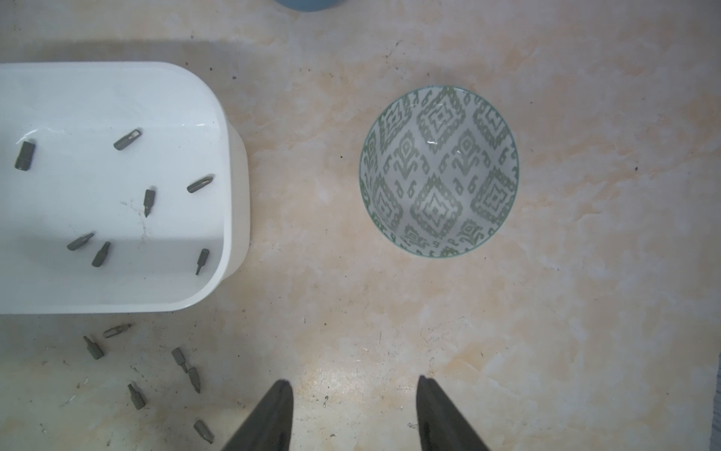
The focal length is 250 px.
The displacement from the fingertips to the storage box at 236,219 in the end-effector frame is 92 millimeters to the left, 13 millimeters up and 112 millimeters forward.
